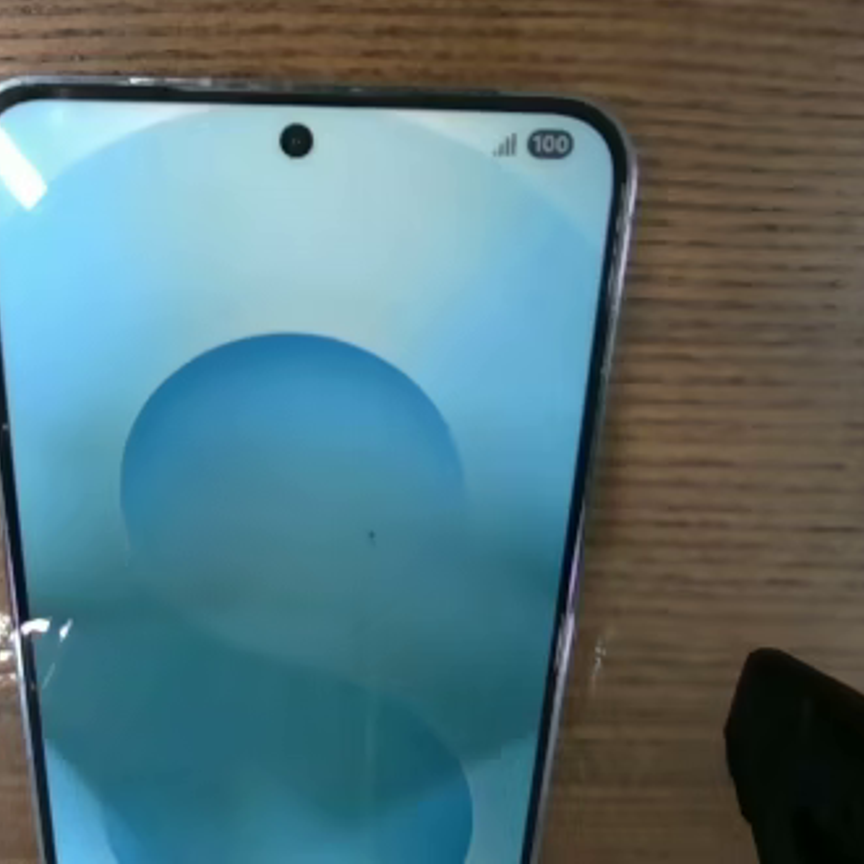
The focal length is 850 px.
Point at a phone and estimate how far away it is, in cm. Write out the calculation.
Pixel: (301, 272)
Opposite edges: (1, 471), (588, 471)
Size in the image = 588 - 1 = 587 px
True size ≈ 7.4 cm
Depth = focal length · true size / size in the image = 850 · 7.4 / 587 = 10.7 cm
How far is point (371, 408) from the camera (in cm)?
10.4
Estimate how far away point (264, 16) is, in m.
0.093
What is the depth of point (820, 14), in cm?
9.4
